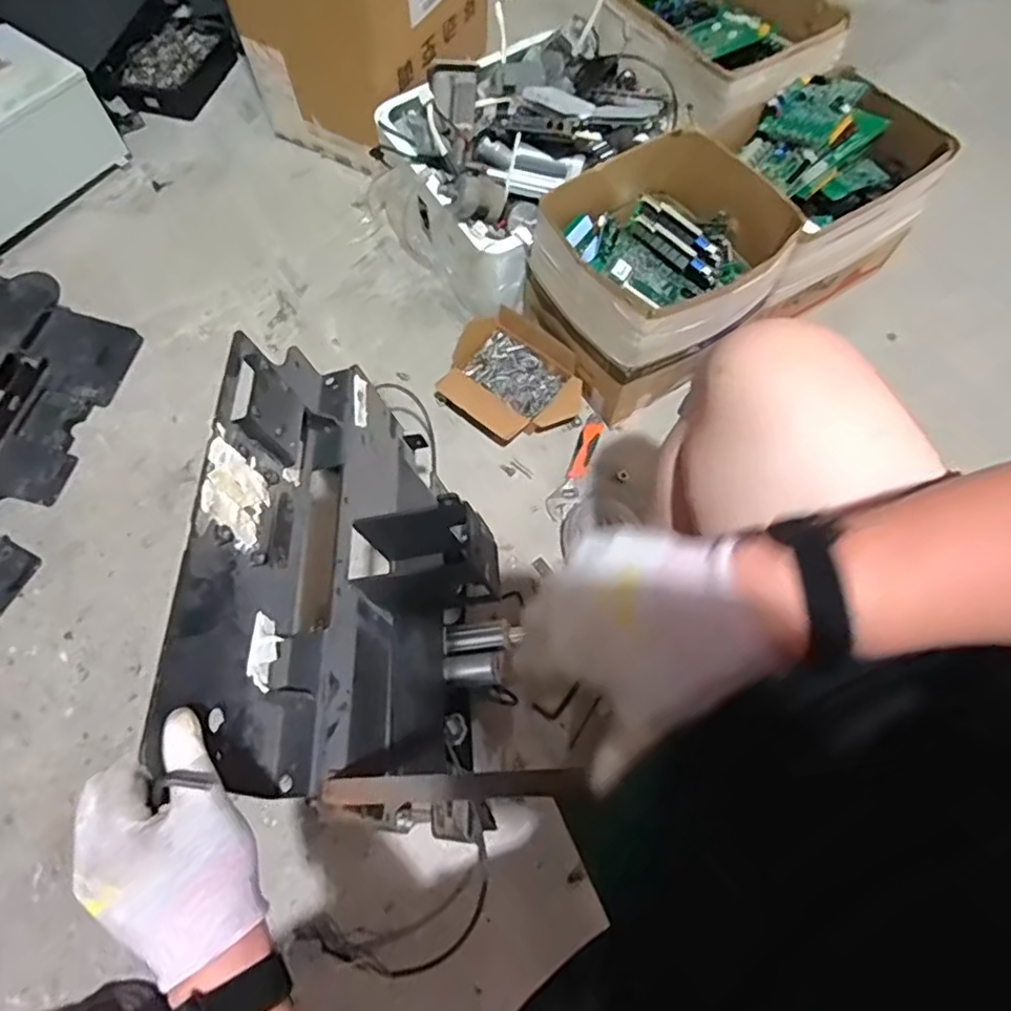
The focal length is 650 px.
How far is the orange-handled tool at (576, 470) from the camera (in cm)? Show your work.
Edge pixels: (600, 419), (552, 520)
Real size parallel to the image plane ≈ 17.2 cm
Size in the image = √((600 - 552)² + (520 - 419)²) = 112 px
Distance = focal length · real size / size in the image = 650 · 17.2 / 112 = 99.8 cm
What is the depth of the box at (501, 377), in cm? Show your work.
Edge pixels: (462, 332), (577, 418)
Real size parallel to the image plane ≈ 23.5 cm
Size in the image = √((577 - 462)² + (418 - 332)²) = 144 px
Distance = focal length · real size / size in the image = 650 · 23.5 / 144 = 106.1 cm
